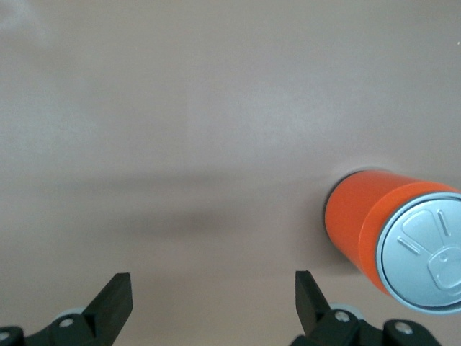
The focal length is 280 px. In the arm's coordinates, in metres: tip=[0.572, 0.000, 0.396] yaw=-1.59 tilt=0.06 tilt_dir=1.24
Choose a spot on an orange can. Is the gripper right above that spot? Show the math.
Orange can: at (394, 223)
Going straight down, the gripper lands at: (236, 184)
Gap right in the picture ≈ 0.211 m
Gap up in the picture ≈ -0.028 m
Picture right, in the arm's axes = (cos(yaw), sin(yaw)) = (cos(-1.59), sin(-1.59)) = (-0.019, -1.000)
Picture up, in the arm's axes = (-sin(yaw), cos(yaw)) = (1.000, -0.019)
Move = gap right · picture right + gap up · picture up = 0.211 · (-0.019, -1.000) + (-0.028) · (1.000, -0.019) = (-0.032, -0.210) m
New position = tip + move = (0.572, 0.000) + (-0.032, -0.210) = (0.540, -0.210) m
Distance to move = √((-0.032)² + (-0.210)²) = 0.212 m
Lined up (within 0.02 m)? 0.212 ≥ 0.02, so no
